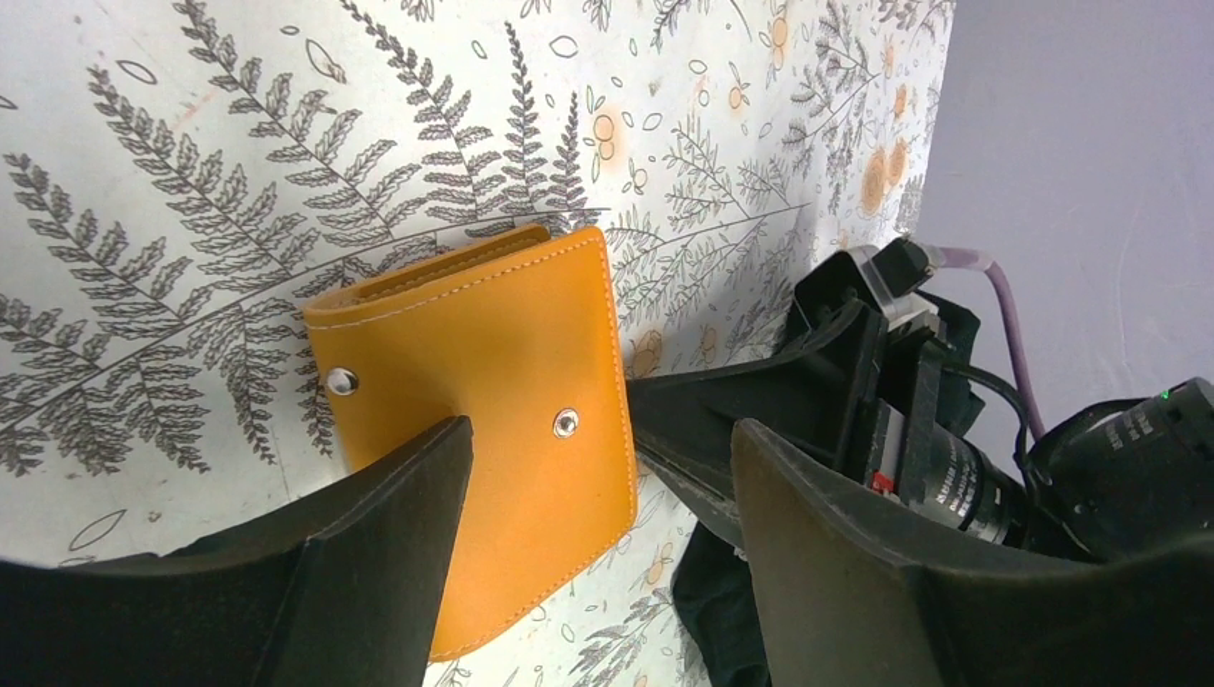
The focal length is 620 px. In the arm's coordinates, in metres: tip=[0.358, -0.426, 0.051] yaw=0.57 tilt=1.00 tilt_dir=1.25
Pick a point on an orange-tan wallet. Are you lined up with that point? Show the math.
Orange-tan wallet: at (474, 335)
Spot straight below the gripper: (548, 408)
Error right in the picture ≈ -0.017 m
Error up in the picture ≈ 0.023 m
Picture right, in the arm's axes = (cos(yaw), sin(yaw)) = (cos(0.57), sin(0.57)) = (0.842, 0.540)
Picture up, in the arm's axes = (-sin(yaw), cos(yaw)) = (-0.540, 0.842)
Move = error right × picture right + error up × picture up = -0.017 × (0.842, 0.540) + 0.023 × (-0.540, 0.842) = (-0.027, 0.010) m
New position = tip + move = (0.358, -0.426) + (-0.027, 0.010) = (0.331, -0.416) m
Length of the move = √((-0.027)² + 0.010²) = 0.029 m
Lined up (within 0.02 m)? 0.029 ≥ 0.02, so no
